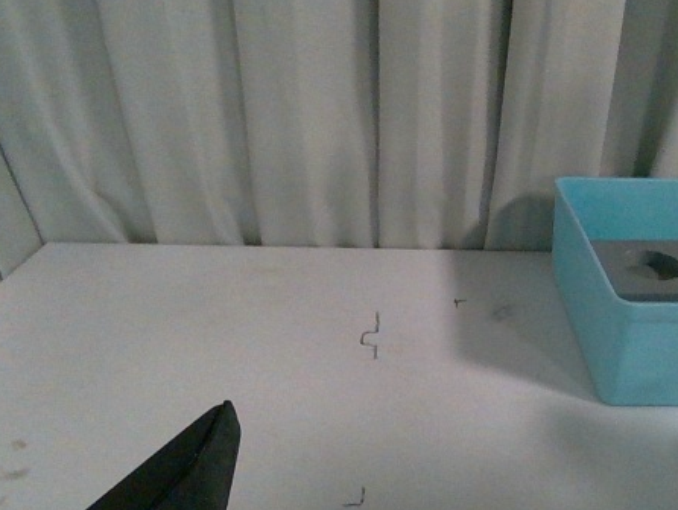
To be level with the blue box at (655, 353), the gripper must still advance 28.2 centimeters.
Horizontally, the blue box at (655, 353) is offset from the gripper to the right.
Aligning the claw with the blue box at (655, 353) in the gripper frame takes 16.7 centimeters to the right and 19.8 centimeters down.
